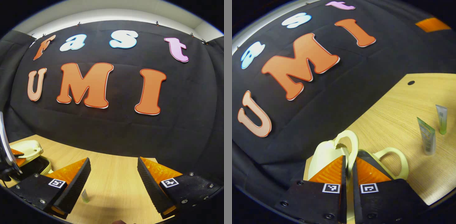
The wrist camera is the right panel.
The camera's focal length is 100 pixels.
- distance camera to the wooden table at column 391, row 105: 59.1 centimetres
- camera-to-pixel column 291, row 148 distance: 68.3 centimetres
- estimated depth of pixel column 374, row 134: 49.4 centimetres
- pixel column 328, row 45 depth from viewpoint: 47.1 centimetres
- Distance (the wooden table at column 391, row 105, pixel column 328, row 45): 59.5 centimetres
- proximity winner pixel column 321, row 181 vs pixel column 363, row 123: pixel column 321, row 181
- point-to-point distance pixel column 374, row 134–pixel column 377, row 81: 42.7 centimetres
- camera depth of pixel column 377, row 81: 64.8 centimetres
